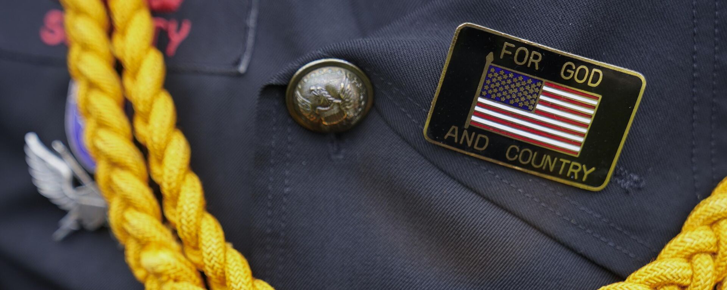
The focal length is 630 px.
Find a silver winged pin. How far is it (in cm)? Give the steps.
Position in the image: (64, 186)
Edge pixels: (27, 133), (94, 229)
Apparent size = sqrt((94 - 27)**2 + (229 - 133)**2) = 117 px
Actual size ~ 2.5 cm
Distance = focal length * actual size / apparent size = 630 * 2.5 / 117 = 13.5 cm
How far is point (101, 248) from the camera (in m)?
0.140
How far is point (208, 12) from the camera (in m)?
0.129
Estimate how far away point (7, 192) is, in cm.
13.8
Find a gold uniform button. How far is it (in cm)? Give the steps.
Position in the image: (329, 96)
Edge pixels: (286, 99), (373, 92)
Apparent size = sqrt((373 - 286)**2 + (99 - 92)**2) = 87 px
Actual size ~ 1.6 cm
Distance = focal length * actual size / apparent size = 630 * 1.6 / 87 = 11.6 cm
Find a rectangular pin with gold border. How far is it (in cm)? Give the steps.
Position in the image: (533, 108)
Edge pixels: (439, 82), (627, 132)
Apparent size = sqrt((627 - 439)**2 + (132 - 82)**2) = 195 px
Actual size ~ 3.4 cm
Distance = focal length * actual size / apparent size = 630 * 3.4 / 195 = 11.0 cm
